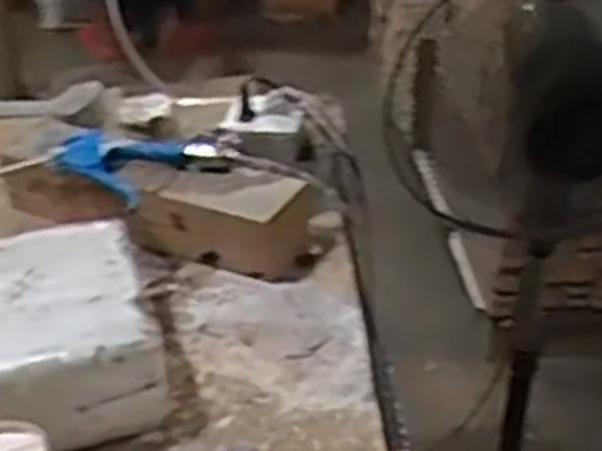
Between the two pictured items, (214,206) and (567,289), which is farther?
(567,289)

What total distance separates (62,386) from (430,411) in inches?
52.38

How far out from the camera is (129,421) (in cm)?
83.9

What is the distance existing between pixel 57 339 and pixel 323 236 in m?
0.34

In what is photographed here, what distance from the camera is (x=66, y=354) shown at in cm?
79.9

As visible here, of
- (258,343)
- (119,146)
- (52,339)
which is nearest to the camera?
(52,339)

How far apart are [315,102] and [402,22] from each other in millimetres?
1461

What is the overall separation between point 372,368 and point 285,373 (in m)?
0.07

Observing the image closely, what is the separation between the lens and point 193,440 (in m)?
0.85

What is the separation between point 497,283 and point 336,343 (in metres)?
1.09

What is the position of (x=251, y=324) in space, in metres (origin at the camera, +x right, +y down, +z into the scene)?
(-0.045, 0.092, 0.963)

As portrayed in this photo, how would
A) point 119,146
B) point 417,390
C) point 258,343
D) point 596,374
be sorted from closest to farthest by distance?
point 258,343 < point 119,146 < point 596,374 < point 417,390

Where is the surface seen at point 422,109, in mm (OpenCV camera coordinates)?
(285, -272, 2472)

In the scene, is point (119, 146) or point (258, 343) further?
point (119, 146)

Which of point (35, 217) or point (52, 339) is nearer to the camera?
point (52, 339)

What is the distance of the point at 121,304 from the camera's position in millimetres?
849

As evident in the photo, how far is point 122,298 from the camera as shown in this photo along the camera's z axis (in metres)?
0.86

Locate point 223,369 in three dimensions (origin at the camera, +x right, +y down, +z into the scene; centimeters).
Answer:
(-6.8, 12.7, 91.4)

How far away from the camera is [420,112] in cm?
247.5

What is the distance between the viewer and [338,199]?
1.06 metres

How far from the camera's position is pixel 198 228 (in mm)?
1022

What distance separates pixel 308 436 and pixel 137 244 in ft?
1.05

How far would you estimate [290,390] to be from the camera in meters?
0.88
